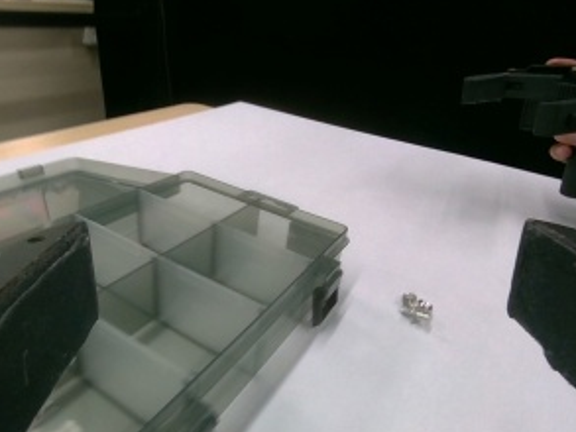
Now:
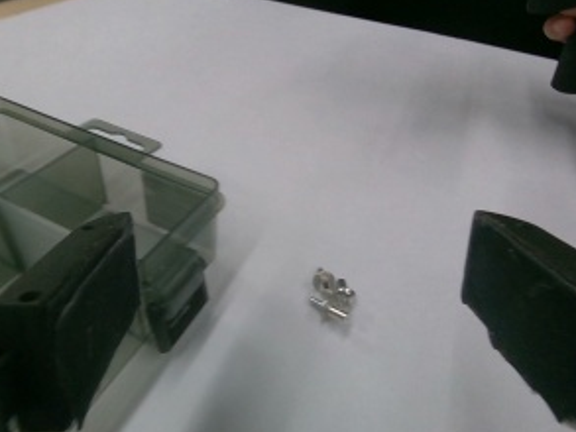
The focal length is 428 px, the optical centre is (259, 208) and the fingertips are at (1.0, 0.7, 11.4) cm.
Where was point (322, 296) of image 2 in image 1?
[409, 308]
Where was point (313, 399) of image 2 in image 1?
[413, 364]
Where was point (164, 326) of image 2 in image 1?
[321, 304]
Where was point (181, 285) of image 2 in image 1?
[332, 281]
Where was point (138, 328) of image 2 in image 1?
[298, 311]
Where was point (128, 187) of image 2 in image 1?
[273, 233]
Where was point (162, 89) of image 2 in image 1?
[270, 180]
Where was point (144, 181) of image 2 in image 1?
[290, 228]
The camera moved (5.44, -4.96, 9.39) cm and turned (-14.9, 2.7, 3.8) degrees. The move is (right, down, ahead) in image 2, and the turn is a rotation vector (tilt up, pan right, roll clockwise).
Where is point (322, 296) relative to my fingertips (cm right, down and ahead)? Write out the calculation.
In image 1: (409, 308)
Lens distortion: small
Without the rotation = (409, 308) rotated by (14.9, -2.7, -3.8) degrees = (386, 185)
Parallax in y = 185 - 296 = -111 px
Pixels from centre = 185 - 208 = -23 px
Depth = (focal length · move down - pixels from centre · move ahead) / parallax = (428 · (-4.96) - (-23) · 9.39) / (-111) = (-2122.88 - (-215.97)) / (-111) = -1906.91 / (-111) = 17.2 cm
Right of the camera = (x - centre x) · depth / focal length = (322 - 259) · 17.2 / 428 = 2.5 cm
Down from the camera = (y - centre y) · depth / focal length = (296 - 208) · 17.2 / 428 = 3.5 cm
From the fingertips = (right, down, depth) - fingertips = (2.5, 3.5, 17.2) - (1.0, 0.7, 11.4) = (1.5, 2.8, 5.8) cm
Between the fingers? no
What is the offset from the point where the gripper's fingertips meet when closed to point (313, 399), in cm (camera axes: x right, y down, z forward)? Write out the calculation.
In image 1: (413, 364)
Lens distortion: small
Without the rotation = (413, 364) rotated by (14.9, -2.7, -3.8) degrees = (389, 236)
Parallax in y = 236 - 399 = -163 px
Pixels from centre = 236 - 208 = 28 px
Depth = (focal length · move down - pixels from centre · move ahead) / parallax = (428 · (-4.96) - 28 · 9.39) / (-163) = (-2122.88 - 262.92) / (-163) = -2385.8 / (-163) = 14.6 cm
Right of the camera = (x - centre x) · depth / focal length = (313 - 259) · 14.6 / 428 = 1.8 cm
Down from the camera = (y - centre y) · depth / focal length = (399 - 208) · 14.6 / 428 = 6.5 cm
From the fingertips = (right, down, depth) - fingertips = (1.8, 6.5, 14.6) - (1.0, 0.7, 11.4) = (0.8, 5.8, 3.2) cm
Between the fingers? no
